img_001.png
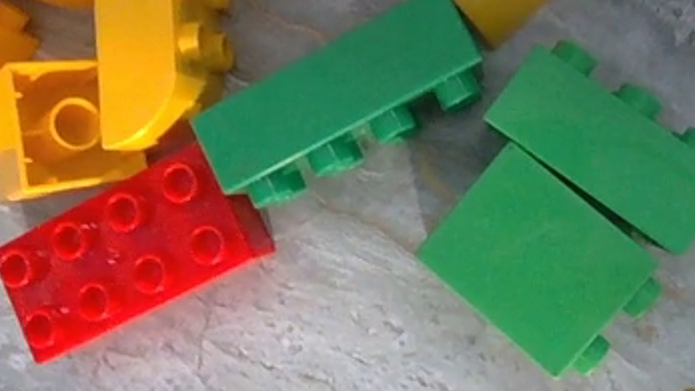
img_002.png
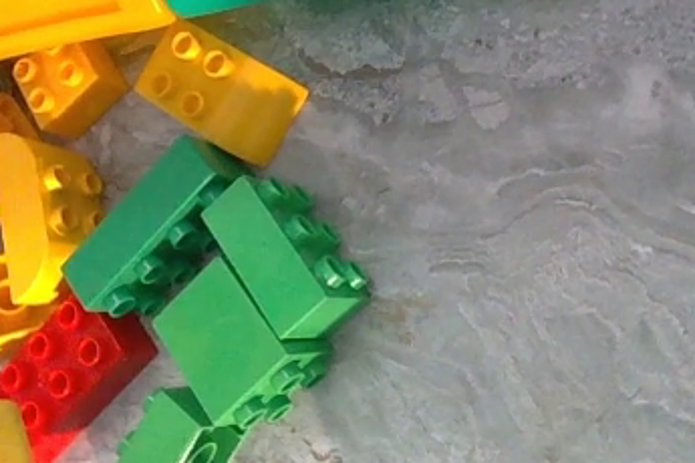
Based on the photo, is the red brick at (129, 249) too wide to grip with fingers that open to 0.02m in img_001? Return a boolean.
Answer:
True
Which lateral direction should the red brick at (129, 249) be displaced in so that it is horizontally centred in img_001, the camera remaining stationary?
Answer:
Right
